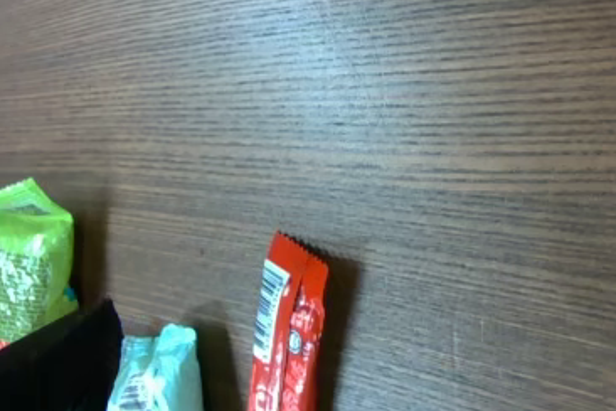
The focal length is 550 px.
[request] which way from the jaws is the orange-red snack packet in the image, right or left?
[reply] left
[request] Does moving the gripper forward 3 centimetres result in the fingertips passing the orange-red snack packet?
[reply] no
